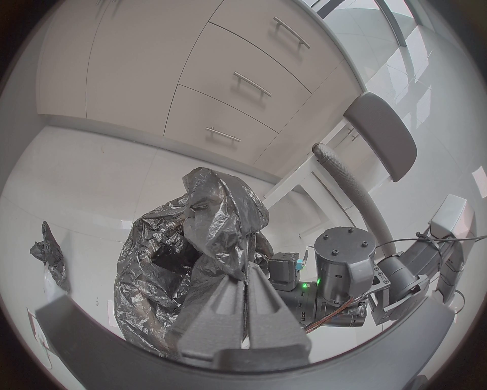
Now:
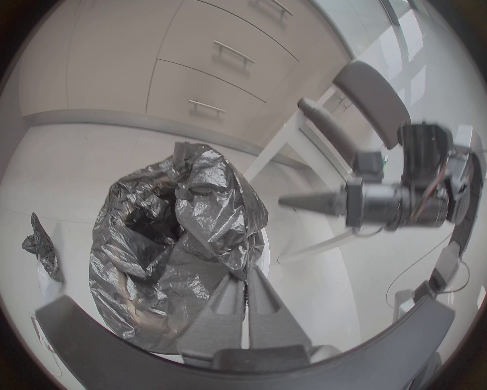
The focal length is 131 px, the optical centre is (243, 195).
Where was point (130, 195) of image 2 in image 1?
[156, 234]
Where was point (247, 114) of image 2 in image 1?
[260, 143]
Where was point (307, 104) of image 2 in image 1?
[321, 152]
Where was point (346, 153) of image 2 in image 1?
[354, 198]
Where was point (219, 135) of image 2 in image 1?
[232, 160]
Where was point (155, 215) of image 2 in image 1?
[178, 251]
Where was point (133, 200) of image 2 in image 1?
[159, 239]
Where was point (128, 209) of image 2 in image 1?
[154, 246]
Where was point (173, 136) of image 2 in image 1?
[188, 158]
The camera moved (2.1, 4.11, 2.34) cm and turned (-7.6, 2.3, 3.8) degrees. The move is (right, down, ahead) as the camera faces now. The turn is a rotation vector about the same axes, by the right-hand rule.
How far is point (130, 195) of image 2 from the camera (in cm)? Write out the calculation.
Match in image 1: (156, 234)
Lens distortion: too large to triangulate
Estimated depth ≈ 14.3 cm
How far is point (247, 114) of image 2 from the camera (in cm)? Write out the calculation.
Match in image 1: (260, 143)
Lens distortion: too large to triangulate
Estimated depth ≈ 53.8 cm
